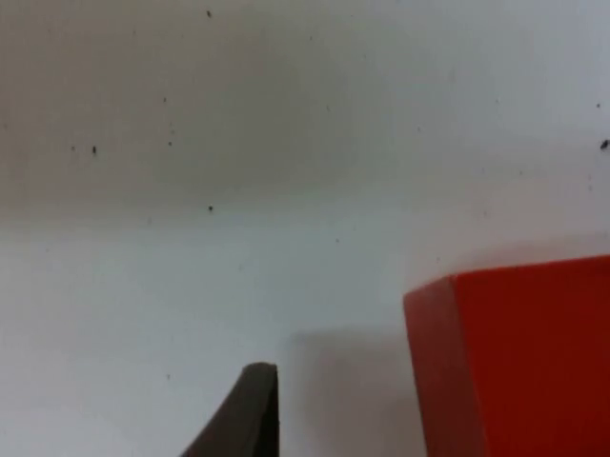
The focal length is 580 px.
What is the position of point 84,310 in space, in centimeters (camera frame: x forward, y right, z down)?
(14.4, -5.4, 1.6)

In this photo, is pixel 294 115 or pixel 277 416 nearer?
pixel 277 416

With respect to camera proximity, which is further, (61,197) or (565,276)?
(61,197)

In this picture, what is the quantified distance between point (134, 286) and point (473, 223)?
3.43 inches

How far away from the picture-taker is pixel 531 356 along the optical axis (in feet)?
0.307

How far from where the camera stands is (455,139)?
0.154 metres

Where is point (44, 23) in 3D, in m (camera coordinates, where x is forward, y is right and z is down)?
(0.157, -0.070, -0.060)

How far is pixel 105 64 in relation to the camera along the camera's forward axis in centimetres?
15.6

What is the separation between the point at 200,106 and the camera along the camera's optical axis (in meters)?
0.154

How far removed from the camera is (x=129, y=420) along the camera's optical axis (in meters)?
0.140

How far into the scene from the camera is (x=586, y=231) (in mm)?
150

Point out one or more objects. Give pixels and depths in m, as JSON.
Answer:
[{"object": "red block", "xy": [515, 362], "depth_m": 0.093}]

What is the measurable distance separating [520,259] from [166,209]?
91mm

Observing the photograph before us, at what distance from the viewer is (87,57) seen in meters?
0.156

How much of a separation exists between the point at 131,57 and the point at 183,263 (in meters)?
0.058

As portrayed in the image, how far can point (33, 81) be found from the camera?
15.4 centimetres

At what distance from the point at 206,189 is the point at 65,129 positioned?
0.040 meters
